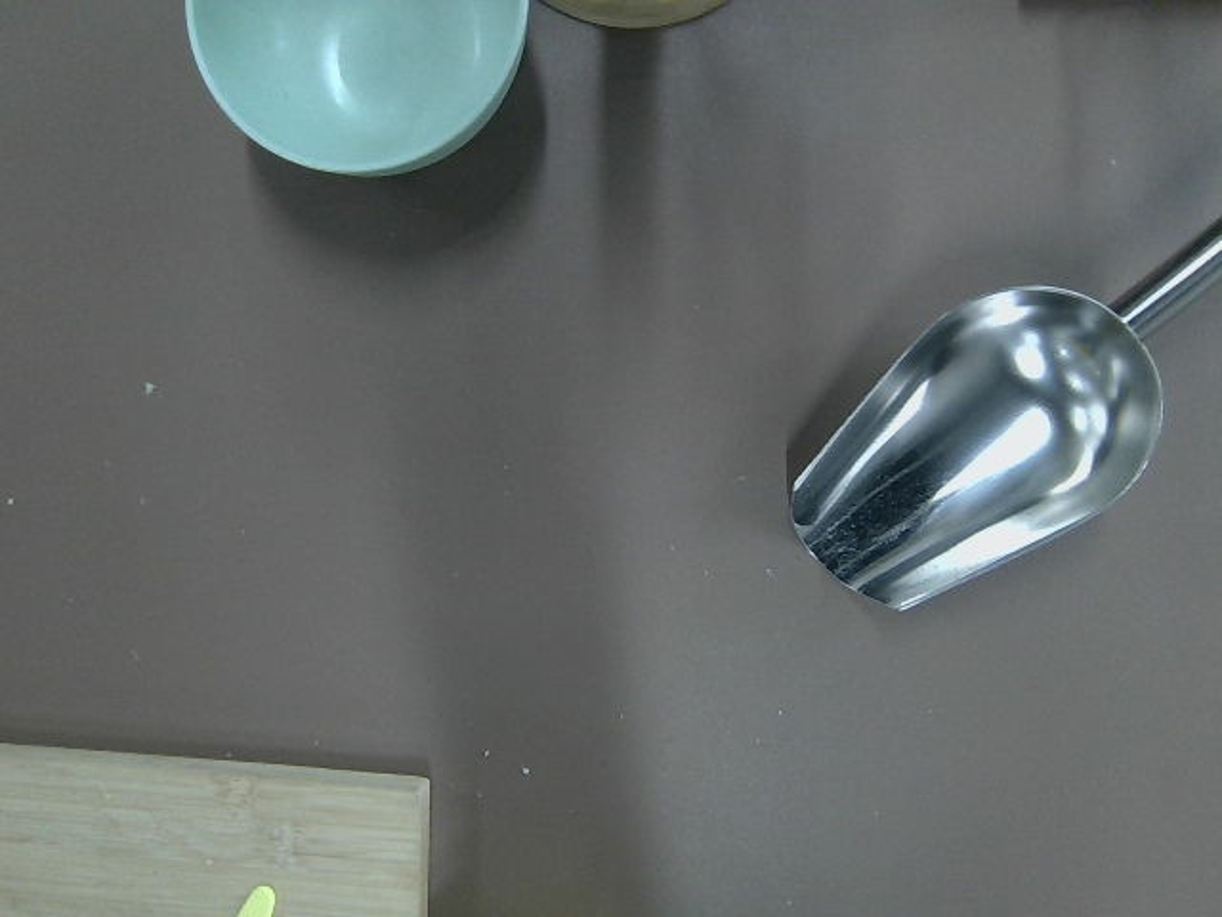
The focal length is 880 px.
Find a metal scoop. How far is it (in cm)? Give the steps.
Location: (1016, 419)
Endpoints: (972, 303), (1080, 520)
Apparent size = sqrt((1080 - 972)**2 + (520 - 303)**2) = 242 px
Real size ~ 9.4 cm
Distance = focal length * real size / apparent size = 880 * 9.4 / 242 = 34.2 cm
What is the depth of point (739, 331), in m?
0.380
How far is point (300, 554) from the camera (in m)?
0.400
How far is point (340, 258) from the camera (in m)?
0.392
